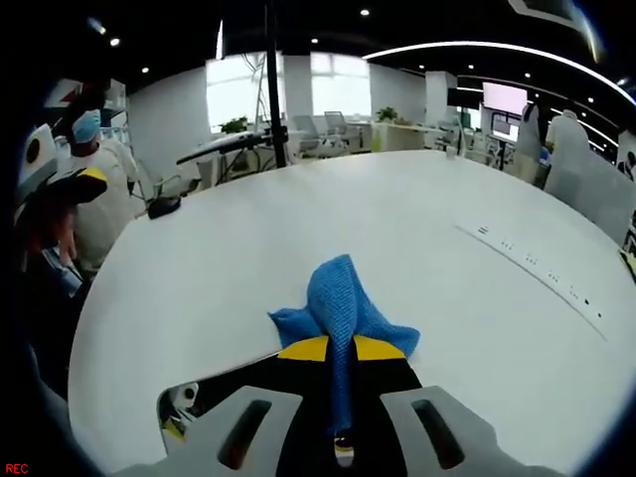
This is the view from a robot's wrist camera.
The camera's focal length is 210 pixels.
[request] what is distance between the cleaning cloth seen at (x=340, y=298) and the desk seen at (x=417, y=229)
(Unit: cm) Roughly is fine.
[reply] 18 cm.
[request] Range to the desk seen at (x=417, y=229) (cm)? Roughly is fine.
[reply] 25 cm.
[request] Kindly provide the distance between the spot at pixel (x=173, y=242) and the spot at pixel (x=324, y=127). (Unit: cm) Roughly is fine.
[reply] 428 cm.
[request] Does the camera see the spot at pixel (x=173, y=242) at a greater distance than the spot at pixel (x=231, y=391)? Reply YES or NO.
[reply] YES.
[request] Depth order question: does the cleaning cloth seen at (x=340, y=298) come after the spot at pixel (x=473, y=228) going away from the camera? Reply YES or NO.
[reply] NO.
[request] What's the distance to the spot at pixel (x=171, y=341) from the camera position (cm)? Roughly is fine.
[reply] 13 cm.
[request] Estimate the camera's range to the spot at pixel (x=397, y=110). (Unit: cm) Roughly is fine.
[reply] 468 cm.
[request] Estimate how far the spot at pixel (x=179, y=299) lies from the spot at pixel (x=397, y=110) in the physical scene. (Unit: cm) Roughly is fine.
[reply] 615 cm.
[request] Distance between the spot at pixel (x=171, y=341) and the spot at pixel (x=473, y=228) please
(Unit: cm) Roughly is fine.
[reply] 37 cm.
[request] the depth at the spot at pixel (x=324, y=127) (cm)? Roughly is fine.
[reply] 383 cm.
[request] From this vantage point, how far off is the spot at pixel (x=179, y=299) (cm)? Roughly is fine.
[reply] 17 cm.
